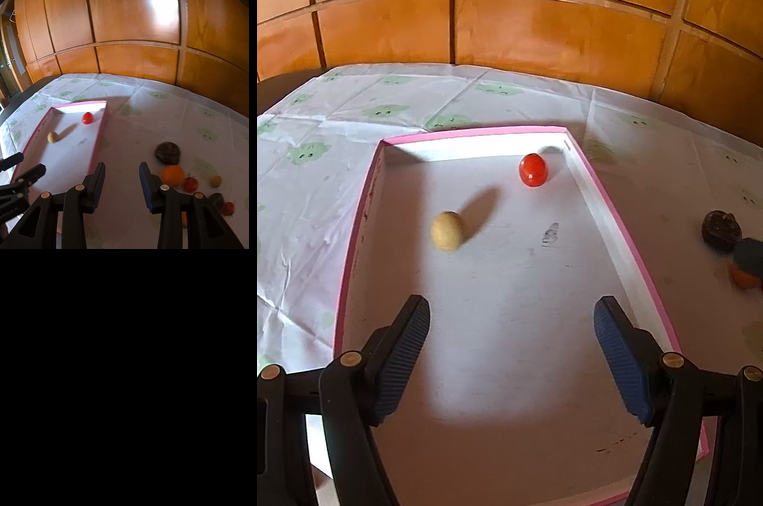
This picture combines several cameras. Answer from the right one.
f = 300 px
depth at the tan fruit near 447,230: 0.197 metres.
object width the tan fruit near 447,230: 0.025 metres.
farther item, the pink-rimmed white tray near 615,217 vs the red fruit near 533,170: The red fruit.
